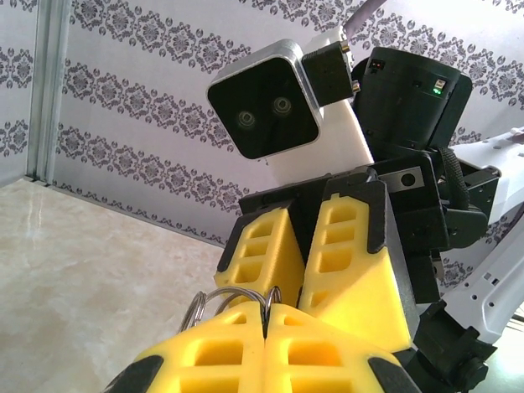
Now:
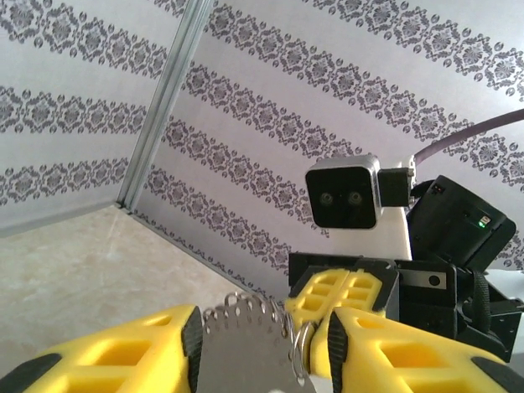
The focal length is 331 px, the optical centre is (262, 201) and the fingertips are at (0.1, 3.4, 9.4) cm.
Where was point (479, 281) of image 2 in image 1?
[447, 157]
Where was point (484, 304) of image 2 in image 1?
[458, 180]
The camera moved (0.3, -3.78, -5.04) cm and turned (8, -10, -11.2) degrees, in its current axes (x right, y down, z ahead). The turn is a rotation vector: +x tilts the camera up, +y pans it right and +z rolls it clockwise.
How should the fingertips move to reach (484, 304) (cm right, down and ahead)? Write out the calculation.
In image 1: (458, 180)
Lens distortion: small
With the camera's turn undone = (458, 180) rotated by (-8, 10, 11.2) degrees = (544, 277)
Parallax in x = 544 - 484 = 60 px
Pixels from centre = 544 - 262 = 282 px
Depth = (focal length * move right - pixels from centre * move ahead) / parallax = (331 * 0.3 - 282 * (-5.04)) / 60 = (99.3 - (-1421.28)) / 60 = 1520.58 / 60 = 25.3 cm
Right of the camera ~ 17.2 cm
Down from the camera ~ 8.0 cm
From the fingertips = (right, down, depth) - fingertips = (17.2, 8.0, 25.3) - (0.1, 3.4, 9.4) = (17.1, 4.6, 15.9) cm
Would the fingertips close on that exact spot? no
